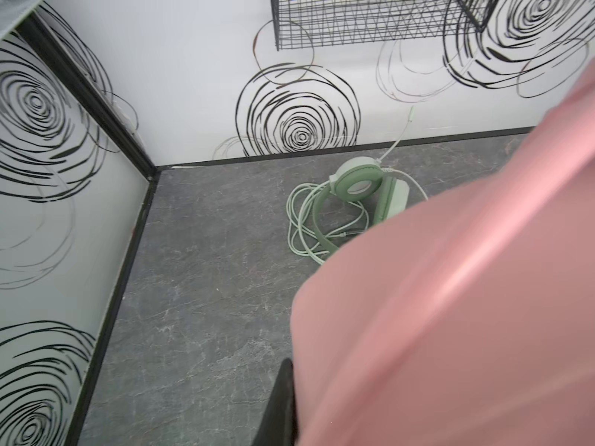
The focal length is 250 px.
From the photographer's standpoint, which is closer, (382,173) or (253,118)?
(382,173)

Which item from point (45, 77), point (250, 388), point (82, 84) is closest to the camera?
point (250, 388)

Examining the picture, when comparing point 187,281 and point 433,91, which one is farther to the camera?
point 433,91

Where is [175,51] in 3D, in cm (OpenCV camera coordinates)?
(-24.2, -31.8, 50.4)

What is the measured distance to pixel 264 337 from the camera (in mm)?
440

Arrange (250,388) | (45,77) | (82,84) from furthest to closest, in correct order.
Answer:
(82,84) → (45,77) → (250,388)

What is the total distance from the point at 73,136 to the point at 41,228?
7.35 inches

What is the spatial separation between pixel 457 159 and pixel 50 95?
855 millimetres

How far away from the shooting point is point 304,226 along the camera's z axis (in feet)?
1.77

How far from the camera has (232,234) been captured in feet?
1.82

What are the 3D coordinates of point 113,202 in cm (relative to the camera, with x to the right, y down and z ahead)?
(-43.1, -4.4, 59.1)

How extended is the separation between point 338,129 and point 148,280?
0.55m

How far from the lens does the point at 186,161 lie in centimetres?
71.5

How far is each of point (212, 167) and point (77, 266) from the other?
345mm

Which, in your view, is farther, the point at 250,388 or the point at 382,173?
the point at 382,173

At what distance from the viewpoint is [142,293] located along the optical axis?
506 mm

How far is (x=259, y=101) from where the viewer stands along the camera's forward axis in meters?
0.59

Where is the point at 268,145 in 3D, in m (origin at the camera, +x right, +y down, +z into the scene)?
(-0.078, -0.197, 0.682)

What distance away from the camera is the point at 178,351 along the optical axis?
443 millimetres

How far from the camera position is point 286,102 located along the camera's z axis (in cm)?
59.3

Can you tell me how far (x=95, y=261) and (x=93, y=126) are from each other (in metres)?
0.28

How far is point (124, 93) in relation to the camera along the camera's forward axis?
57.0 centimetres

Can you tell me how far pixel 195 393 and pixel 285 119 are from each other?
1.856 feet
